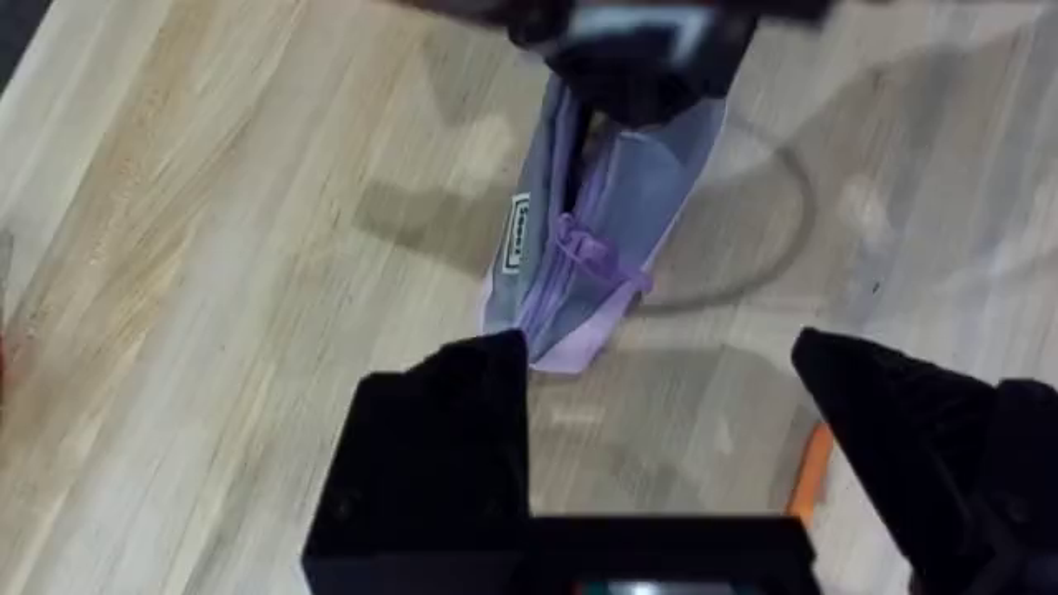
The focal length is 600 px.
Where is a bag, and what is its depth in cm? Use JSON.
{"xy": [607, 174], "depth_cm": 25.6}
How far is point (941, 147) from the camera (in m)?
0.33
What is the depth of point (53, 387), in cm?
36.9
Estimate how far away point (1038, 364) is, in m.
0.31
